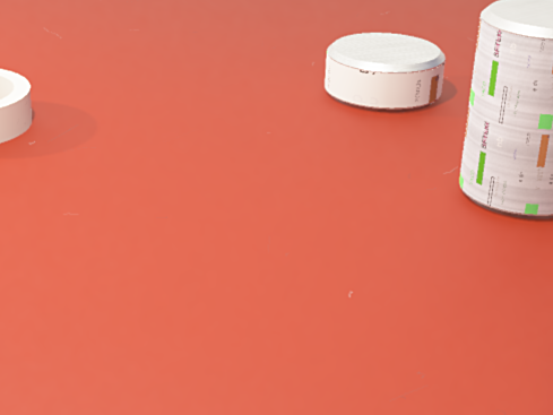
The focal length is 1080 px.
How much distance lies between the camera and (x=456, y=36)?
0.95 m

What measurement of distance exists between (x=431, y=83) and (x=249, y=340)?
338 mm

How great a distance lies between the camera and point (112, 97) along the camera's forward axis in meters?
0.78

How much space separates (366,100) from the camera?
0.77 metres

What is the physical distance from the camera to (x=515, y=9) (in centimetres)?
60.7

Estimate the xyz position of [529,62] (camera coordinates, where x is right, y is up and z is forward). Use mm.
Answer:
(134, 76, 581)

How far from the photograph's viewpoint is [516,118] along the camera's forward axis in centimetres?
59.6

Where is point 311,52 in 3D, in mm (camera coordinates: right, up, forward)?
(29, 127, 892)

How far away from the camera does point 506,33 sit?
0.58 metres

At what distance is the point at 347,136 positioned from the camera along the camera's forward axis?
72.6cm

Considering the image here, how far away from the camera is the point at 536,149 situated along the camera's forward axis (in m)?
0.60
